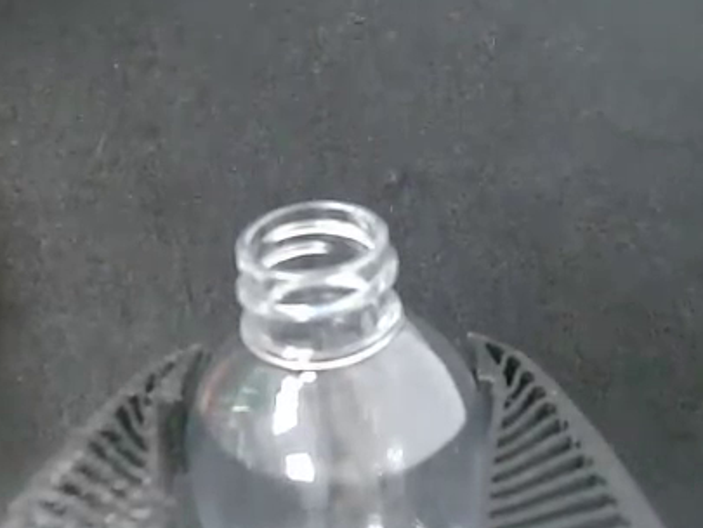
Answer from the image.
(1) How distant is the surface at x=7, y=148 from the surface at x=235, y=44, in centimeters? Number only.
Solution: 8.5
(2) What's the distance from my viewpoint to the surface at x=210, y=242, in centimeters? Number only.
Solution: 24.8
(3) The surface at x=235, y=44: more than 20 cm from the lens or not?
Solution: yes
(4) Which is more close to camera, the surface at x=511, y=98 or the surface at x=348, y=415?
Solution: surface at x=348, y=415
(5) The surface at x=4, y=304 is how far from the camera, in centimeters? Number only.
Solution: 24.1
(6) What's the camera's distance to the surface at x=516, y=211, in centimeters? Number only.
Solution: 24.9
